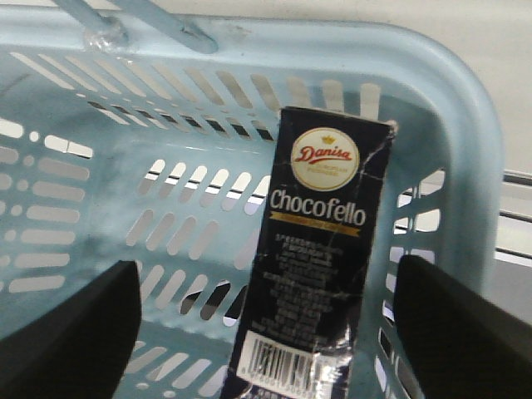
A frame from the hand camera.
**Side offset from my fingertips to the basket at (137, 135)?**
Left 10cm.

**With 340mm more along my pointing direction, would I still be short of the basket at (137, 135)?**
No.

